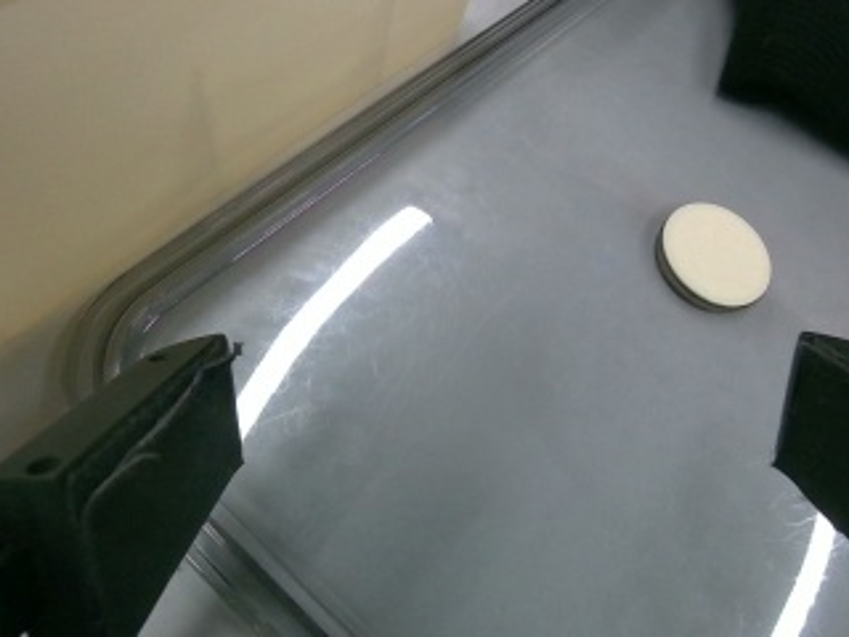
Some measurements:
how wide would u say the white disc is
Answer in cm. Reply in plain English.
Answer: Something like 3.6 cm.
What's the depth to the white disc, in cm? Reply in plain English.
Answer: The depth is 17.2 cm.
